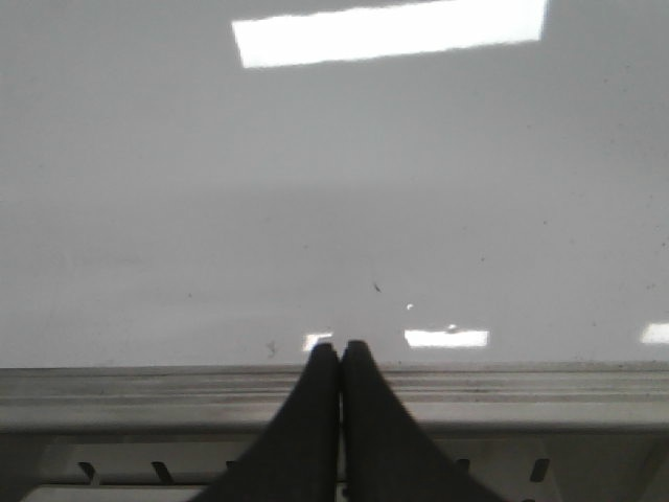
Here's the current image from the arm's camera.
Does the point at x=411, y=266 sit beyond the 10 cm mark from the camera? Yes
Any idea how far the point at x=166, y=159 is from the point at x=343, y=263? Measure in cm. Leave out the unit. 8
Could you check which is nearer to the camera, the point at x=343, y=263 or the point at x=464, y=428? point at x=464, y=428
